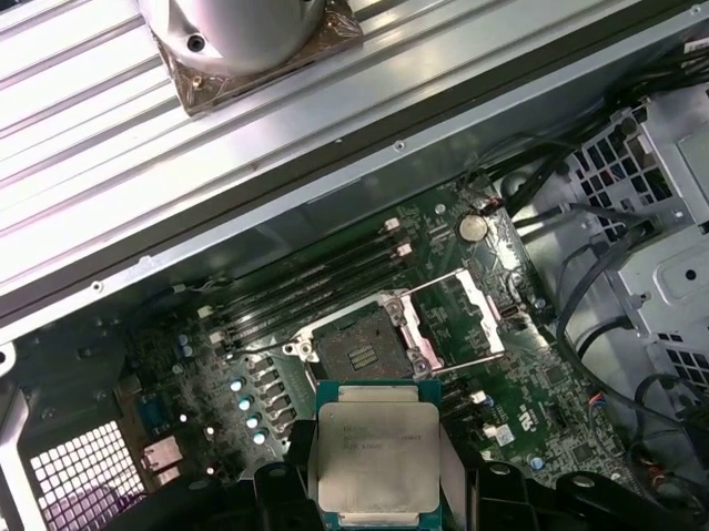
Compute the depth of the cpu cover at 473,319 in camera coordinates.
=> Close to 0.323 metres.
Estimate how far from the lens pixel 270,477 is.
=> Pixel 270,477 sits about 0.108 metres away.
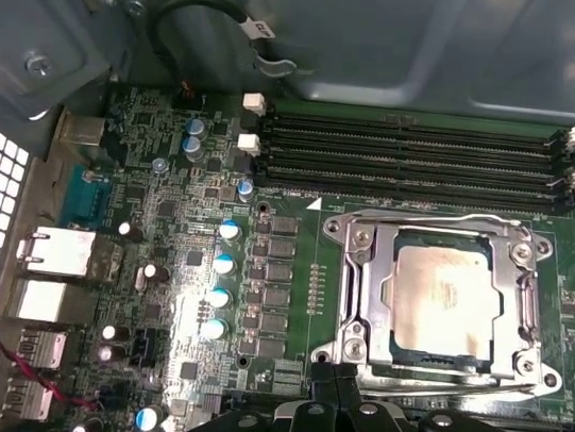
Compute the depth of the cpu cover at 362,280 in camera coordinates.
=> Close to 0.176 metres.
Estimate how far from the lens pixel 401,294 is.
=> Pixel 401,294 sits about 0.172 metres away.
